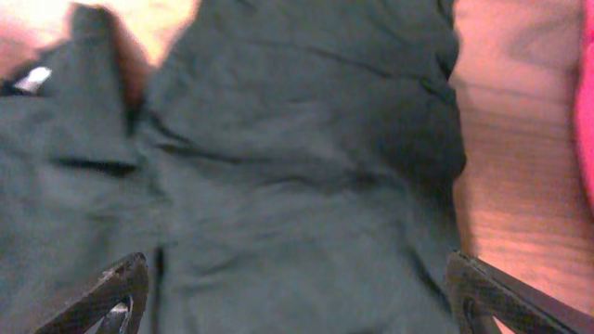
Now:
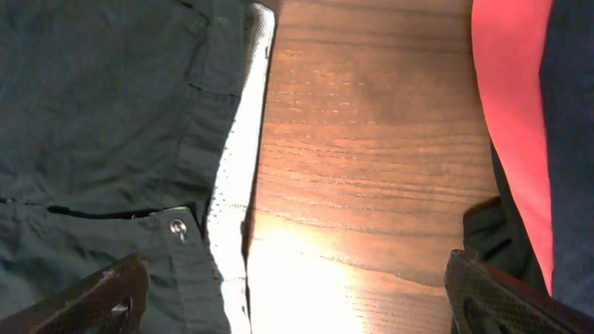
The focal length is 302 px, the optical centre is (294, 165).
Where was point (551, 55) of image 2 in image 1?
out of view
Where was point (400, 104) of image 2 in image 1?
[482, 184]
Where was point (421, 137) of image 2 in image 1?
[506, 224]
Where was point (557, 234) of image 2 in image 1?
out of view
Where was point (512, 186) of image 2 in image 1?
out of view
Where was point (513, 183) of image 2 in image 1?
out of view
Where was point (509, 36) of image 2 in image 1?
out of view
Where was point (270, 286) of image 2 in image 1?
out of view
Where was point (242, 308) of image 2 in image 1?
out of view
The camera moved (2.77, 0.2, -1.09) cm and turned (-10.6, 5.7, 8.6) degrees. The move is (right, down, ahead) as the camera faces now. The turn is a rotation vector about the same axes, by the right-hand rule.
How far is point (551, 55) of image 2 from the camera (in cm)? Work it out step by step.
Same point in image 1: out of view, so can't triangulate
Estimated depth ≈ 19.2 cm
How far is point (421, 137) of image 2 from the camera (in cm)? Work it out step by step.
Same point in image 1: (506, 224)
Lens distortion: small
With the camera's turn undone = (506, 224) rotated by (10.6, -5.7, -8.6) degrees = (464, 138)
Disparity in x = 464 - 421 = 43 px
Pixels from centre = 464 - 294 = 170 px
Depth = (focal length × move right - pixels from centre × move ahead) / disparity = (302 × 2.77 - 170 × (-1.09)) / 43 = (836.54 - (-185.3)) / 43 = 1021.84 / 43 = 23.8 cm
